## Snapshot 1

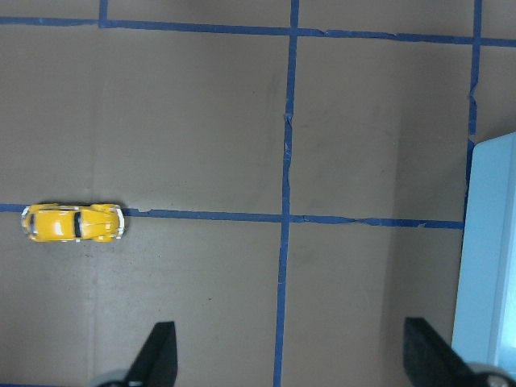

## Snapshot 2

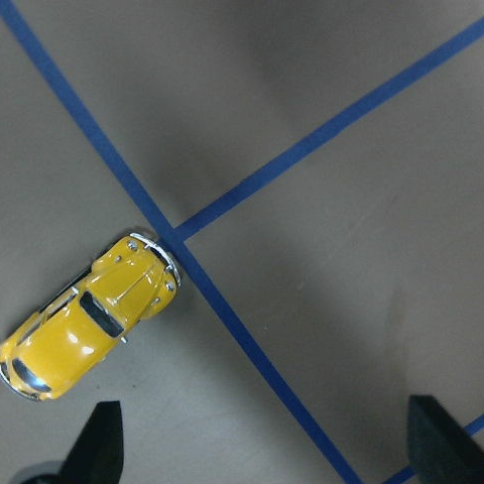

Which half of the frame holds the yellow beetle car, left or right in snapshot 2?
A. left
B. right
A.

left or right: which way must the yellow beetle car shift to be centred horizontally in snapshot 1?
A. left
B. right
B.

